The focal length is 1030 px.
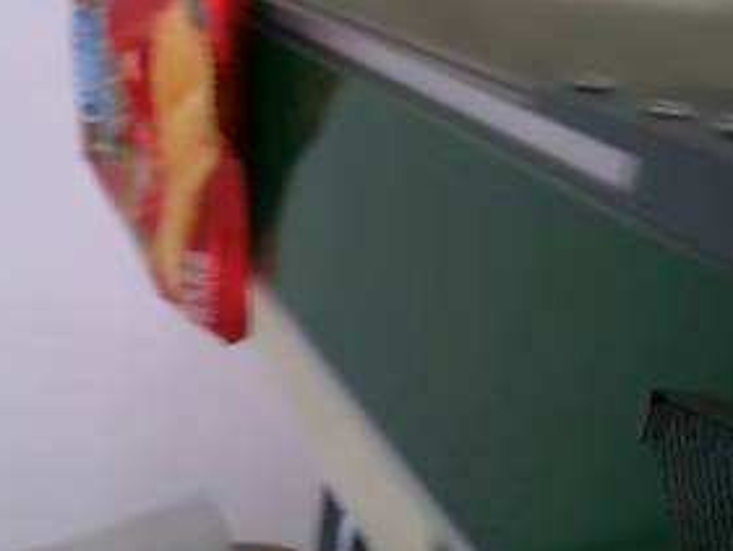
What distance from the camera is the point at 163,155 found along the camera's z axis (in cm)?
37.2

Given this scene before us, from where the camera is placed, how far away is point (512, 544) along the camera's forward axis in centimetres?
19.8

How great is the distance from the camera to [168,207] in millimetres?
371

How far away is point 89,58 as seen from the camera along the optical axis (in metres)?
0.455

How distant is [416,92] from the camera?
237mm

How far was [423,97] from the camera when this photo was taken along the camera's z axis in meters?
0.233
